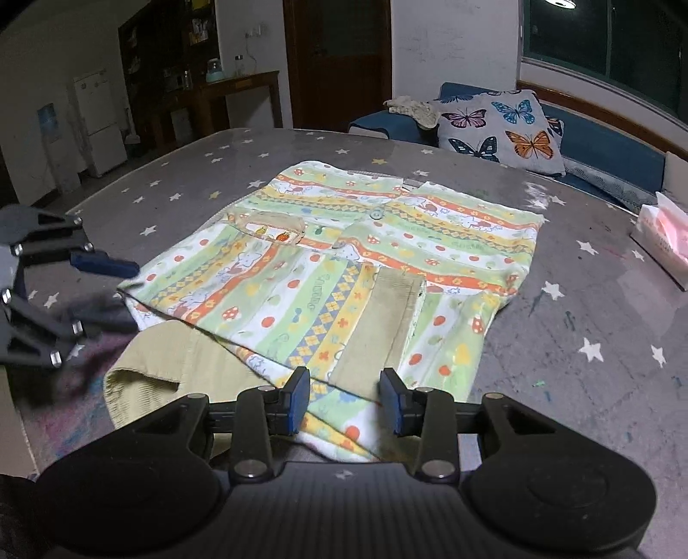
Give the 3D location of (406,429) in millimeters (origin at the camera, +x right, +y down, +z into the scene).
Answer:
(19, 42, 94)

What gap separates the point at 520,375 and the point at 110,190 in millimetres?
721

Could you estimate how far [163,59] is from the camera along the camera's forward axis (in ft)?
8.26

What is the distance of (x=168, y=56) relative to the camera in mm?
2477

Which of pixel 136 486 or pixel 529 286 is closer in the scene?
pixel 136 486

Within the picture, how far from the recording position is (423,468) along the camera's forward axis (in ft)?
0.18

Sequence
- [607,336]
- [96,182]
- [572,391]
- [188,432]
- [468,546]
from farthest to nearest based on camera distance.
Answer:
[96,182] → [607,336] → [572,391] → [188,432] → [468,546]

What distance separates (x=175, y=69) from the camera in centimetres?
257.5

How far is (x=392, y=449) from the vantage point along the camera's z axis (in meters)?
0.15

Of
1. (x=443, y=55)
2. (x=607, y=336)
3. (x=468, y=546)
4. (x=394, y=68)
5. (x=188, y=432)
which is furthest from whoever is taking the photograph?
(x=394, y=68)

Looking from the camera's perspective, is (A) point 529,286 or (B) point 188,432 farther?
(A) point 529,286

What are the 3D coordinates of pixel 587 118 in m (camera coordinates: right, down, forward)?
(1.281, -0.952, 1.124)

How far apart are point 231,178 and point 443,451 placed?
48.0 cm

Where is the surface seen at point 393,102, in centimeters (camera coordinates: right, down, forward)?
(23.4, -96.4, 134.7)

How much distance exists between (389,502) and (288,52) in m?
2.66

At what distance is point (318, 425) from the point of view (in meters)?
0.15

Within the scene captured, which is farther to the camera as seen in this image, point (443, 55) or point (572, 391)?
point (443, 55)

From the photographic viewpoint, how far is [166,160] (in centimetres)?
58.2

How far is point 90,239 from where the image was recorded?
347 millimetres

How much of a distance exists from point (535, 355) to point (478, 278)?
0.08m

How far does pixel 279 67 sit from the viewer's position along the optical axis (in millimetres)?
1986

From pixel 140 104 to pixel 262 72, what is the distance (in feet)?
7.94

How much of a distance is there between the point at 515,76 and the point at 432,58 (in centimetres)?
50.3
